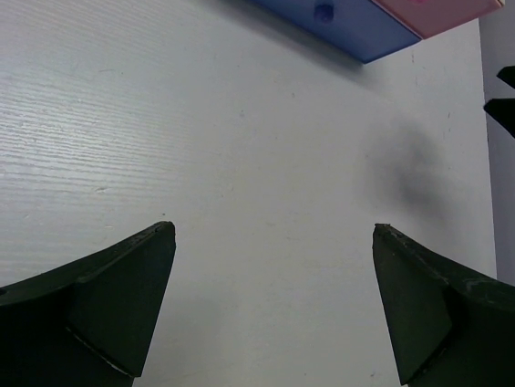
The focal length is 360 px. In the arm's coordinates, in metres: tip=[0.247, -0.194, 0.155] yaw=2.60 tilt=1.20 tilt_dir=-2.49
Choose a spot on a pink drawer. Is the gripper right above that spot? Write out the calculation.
Pink drawer: pixel (432, 0)
Going straight down, the gripper lands at: (140, 239)
Offset right in the picture ≈ 0.198 m
Offset up in the picture ≈ 0.217 m
Picture right, in the arm's axes = (cos(yaw), sin(yaw)) = (cos(2.60), sin(2.60)) = (-0.857, 0.516)
Picture up, in the arm's axes = (-sin(yaw), cos(yaw)) = (-0.516, -0.857)
Move = offset right × picture right + offset up × picture up = 0.198 × (-0.857, 0.516) + 0.217 × (-0.516, -0.857) = (-0.282, -0.084) m
Goal = tip + move = (0.247, -0.194) + (-0.282, -0.084) = (-0.035, -0.278) m
Distance to move = √((-0.282)² + (-0.084)²) = 0.294 m
Lined up (within 0.02 m)? 0.294 ≥ 0.02, so no
